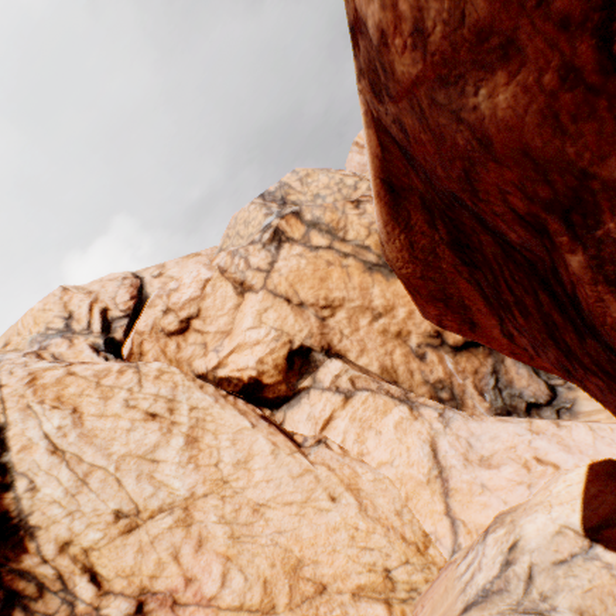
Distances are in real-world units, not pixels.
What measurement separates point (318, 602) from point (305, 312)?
42.3ft

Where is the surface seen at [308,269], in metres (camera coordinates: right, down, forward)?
(-0.01, -2.04, 24.02)

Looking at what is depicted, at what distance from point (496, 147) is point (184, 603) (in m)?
13.7

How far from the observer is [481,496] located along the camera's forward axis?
14492mm

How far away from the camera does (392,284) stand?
956 inches

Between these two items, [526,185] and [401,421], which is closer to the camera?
[526,185]

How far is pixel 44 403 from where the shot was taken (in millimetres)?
17002

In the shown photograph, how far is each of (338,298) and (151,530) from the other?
13709 mm

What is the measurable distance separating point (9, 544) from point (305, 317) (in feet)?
47.4

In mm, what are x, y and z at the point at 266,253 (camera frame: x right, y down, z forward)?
(-2323, -2954, 24672)

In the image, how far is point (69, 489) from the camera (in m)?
14.3

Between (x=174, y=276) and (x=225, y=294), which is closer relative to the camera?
(x=225, y=294)

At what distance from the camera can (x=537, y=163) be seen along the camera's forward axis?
2072 mm

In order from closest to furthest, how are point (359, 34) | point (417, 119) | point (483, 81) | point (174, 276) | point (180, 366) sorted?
1. point (483, 81)
2. point (417, 119)
3. point (359, 34)
4. point (180, 366)
5. point (174, 276)

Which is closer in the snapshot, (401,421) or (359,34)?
(359,34)

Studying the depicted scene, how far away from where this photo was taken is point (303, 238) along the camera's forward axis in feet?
83.1

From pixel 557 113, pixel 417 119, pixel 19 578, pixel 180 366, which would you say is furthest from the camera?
pixel 180 366

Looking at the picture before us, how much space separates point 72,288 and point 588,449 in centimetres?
2660

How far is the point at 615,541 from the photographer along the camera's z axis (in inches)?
346

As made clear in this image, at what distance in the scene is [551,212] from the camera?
2.28 m

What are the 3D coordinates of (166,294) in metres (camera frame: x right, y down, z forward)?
(-7.78, -0.72, 24.36)

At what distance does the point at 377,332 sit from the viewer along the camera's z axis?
75.0 feet

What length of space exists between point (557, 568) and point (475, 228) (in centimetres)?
867
